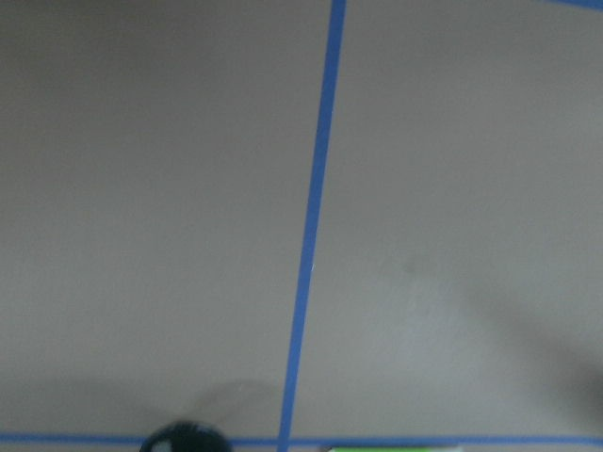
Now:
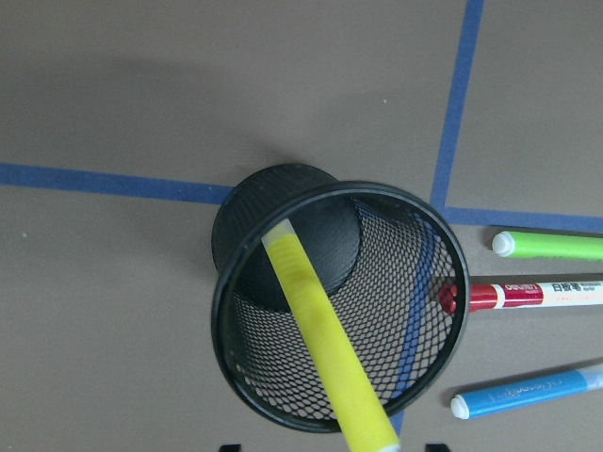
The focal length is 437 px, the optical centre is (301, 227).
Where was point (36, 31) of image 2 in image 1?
[43, 348]
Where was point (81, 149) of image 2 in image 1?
[70, 401]
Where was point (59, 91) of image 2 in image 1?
[57, 375]
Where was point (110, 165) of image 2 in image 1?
[87, 408]
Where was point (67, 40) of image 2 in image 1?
[60, 350]
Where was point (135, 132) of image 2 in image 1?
[100, 391]
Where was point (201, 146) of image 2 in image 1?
[138, 396]
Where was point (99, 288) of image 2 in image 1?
out of view
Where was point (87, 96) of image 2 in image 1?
[72, 376]
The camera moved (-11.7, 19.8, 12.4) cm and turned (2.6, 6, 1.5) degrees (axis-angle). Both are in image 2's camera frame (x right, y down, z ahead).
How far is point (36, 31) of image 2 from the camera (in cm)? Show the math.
In image 1: (43, 348)
Lens distortion: small
Corrected for the turn = (43, 348) rotated by (-2.6, -6, -1.5) degrees = (-24, 387)
Shift in y = 387 - 31 = 356 px
Pixels from centre = 387 - 227 = 160 px
Depth = (focal length · move down - pixels from centre · move ahead) / shift = (437 · 19.8 - 160 · 12.4) / 356 = (8652.6 - 1984) / 356 = 6668.6 / 356 = 18.7 cm
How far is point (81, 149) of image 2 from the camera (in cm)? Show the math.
In image 1: (70, 401)
Lens distortion: small
Corrected for the turn = (70, 401) rotated by (-2.6, -6, -1.5) degrees = (8, 444)
Shift in y = 444 - 149 = 295 px
Pixels from centre = 444 - 227 = 217 px
Depth = (focal length · move down - pixels from centre · move ahead) / shift = (437 · 19.8 - 217 · 12.4) / 295 = (8652.6 - 2690.8) / 295 = 5961.8 / 295 = 20.2 cm
